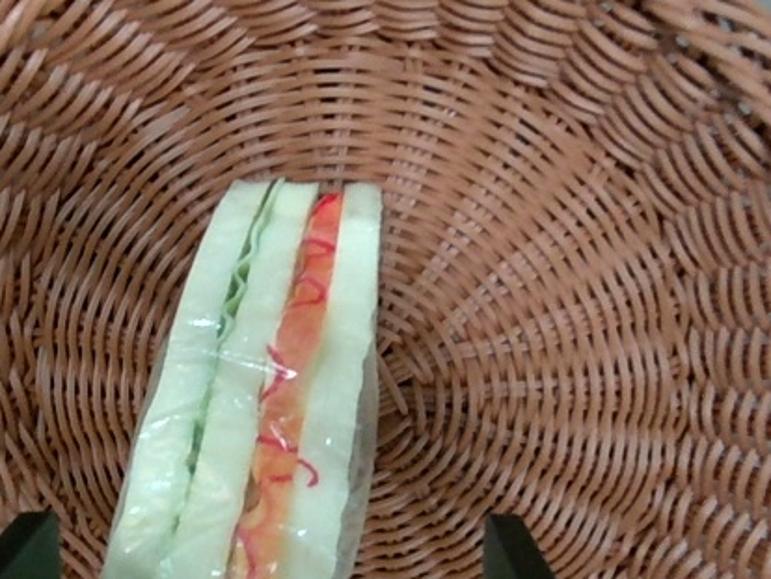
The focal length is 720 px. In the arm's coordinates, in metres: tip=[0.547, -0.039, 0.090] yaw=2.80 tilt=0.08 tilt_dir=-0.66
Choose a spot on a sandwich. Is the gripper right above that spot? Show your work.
Sandwich: pixel (261, 470)
Going straight down, the gripper lands at: (277, 523)
Error right in the picture ≈ -0.003 m
Error up in the picture ≈ 0.013 m
Picture right, in the arm's axes = (cos(yaw), sin(yaw)) = (cos(2.80), sin(2.80)) = (-0.942, 0.335)
Picture up, in the arm's axes = (-sin(yaw), cos(yaw)) = (-0.335, -0.942)
Move = error right × picture right + error up × picture up = -0.003 × (-0.942, 0.335) + 0.013 × (-0.335, -0.942) = (-0.002, -0.013) m
Target = tip + move = (0.547, -0.039) + (-0.002, -0.013) = (0.545, -0.052) m
Distance to move = √((-0.002)² + (-0.013)²) = 0.013 m
Lined up (within 0.02 m)? 0.013 < 0.02, so yes
